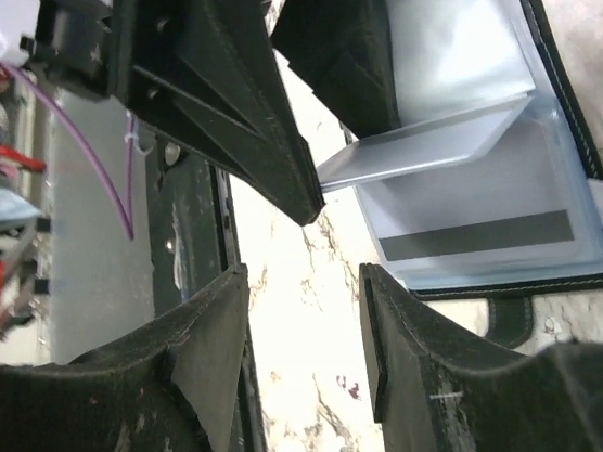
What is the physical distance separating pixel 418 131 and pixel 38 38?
13.92 inches

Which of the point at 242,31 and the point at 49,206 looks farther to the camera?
the point at 49,206

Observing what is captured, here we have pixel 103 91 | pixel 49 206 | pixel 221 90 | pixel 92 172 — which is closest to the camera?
pixel 221 90

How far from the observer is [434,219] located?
0.182 m

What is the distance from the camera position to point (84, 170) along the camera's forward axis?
0.702m

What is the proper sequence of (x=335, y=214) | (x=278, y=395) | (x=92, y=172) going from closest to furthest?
(x=335, y=214) → (x=278, y=395) → (x=92, y=172)

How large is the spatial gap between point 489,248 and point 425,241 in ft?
0.101

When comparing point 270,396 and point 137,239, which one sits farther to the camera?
point 137,239

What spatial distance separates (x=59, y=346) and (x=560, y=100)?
751 millimetres

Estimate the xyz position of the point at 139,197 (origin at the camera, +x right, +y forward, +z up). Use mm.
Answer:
(-195, 521, 34)

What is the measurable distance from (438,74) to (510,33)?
3.1 cm

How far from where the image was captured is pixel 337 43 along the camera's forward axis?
0.581 ft

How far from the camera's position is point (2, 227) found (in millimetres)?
1872

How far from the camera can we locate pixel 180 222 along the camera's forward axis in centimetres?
44.1

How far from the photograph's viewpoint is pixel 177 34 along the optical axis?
134 millimetres

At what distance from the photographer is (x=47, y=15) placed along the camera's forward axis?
0.363 m

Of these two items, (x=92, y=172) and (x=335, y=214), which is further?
(x=92, y=172)

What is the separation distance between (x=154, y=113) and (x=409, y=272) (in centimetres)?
13.6

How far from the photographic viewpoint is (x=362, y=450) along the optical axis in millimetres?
248

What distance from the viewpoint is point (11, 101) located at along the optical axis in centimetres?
231.8

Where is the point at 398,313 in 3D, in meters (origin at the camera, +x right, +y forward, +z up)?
(0.022, 0.097, -0.020)

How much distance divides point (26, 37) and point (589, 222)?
16.54 inches

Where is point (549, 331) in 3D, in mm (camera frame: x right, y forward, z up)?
(110, 183, -47)
